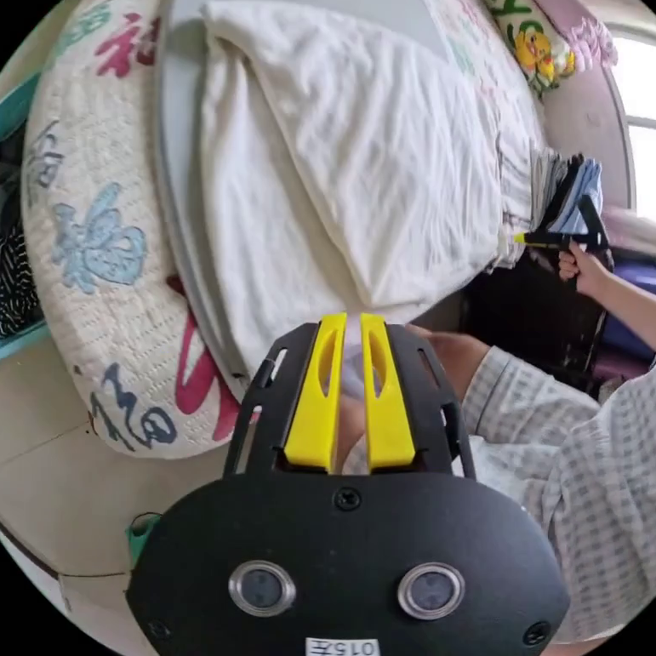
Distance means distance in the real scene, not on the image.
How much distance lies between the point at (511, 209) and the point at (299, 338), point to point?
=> 597 millimeters
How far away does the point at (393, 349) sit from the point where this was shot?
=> 96 millimeters
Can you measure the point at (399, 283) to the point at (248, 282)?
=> 165 millimeters
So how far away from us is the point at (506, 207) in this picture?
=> 386 millimeters
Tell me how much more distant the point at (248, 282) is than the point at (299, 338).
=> 61 millimeters
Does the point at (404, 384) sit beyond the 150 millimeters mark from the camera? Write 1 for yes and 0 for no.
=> 0
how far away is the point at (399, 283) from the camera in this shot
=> 255 millimeters
